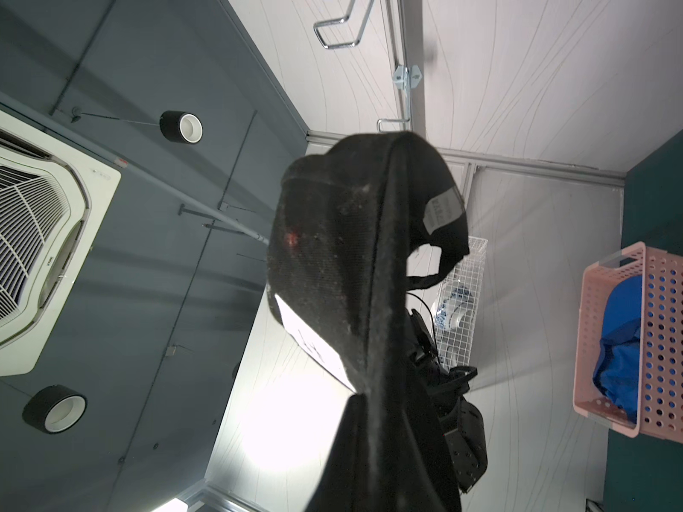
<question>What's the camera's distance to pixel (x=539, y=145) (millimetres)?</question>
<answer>Roughly 694 mm.</answer>
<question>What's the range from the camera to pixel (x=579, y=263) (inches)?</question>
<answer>Its depth is about 27.0 in.</answer>
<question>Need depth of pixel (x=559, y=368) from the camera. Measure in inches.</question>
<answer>The depth is 25.9 in.</answer>
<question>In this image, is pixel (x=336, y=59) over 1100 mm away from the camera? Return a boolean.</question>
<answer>false</answer>
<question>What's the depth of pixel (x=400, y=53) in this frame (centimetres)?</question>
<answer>Depth: 55.8 cm.</answer>
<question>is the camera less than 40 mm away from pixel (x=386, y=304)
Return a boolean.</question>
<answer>false</answer>
